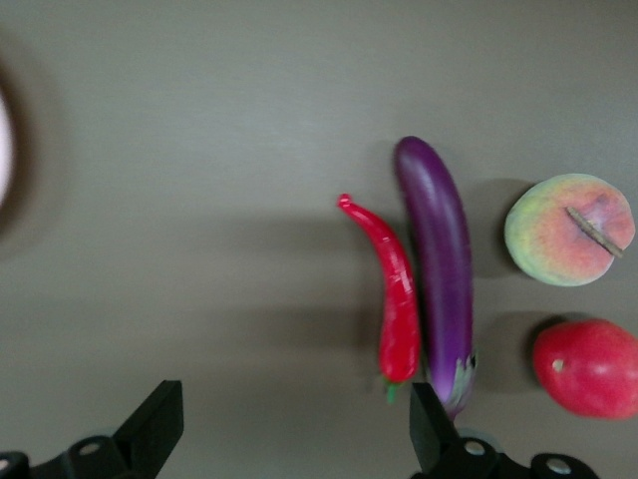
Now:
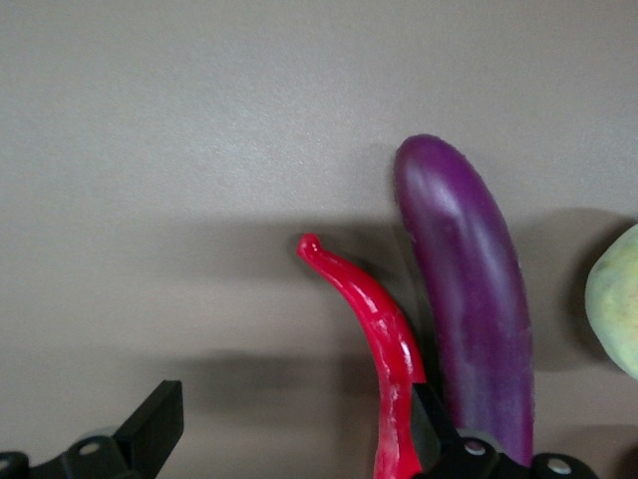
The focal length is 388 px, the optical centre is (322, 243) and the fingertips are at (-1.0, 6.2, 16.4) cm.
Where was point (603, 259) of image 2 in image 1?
[513, 208]
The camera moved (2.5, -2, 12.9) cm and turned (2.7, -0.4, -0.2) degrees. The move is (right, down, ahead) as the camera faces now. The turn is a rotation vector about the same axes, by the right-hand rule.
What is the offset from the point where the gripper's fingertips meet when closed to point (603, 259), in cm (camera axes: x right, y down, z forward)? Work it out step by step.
Same point in image 1: (513, 208)
Lens distortion: small
Without the rotation = (513, 208) rotated by (-2.7, 0.4, 0.2) degrees = (516, 227)
Disparity in x = 516 − 603 = -87 px
Pixels from centre = 516 − 322 = 194 px
Depth = (focal length × move right − pixels from centre × move ahead) ÷ disparity = (388 × 2.5 − 194 × 12.9) ÷ (-87) = (970 − 2502.6) ÷ (-87) = -1532.6 ÷ (-87) = 17.6 cm
Right of the camera ≈ 12.9 cm
Down from the camera ≈ 0.7 cm
From the fingertips = (right, down, depth) − fingertips = (12.9, 0.7, 17.6) − (-1.0, 6.2, 16.4) = (13.9, -5.5, 1.2) cm
Would closing now pinch that exact spot? no
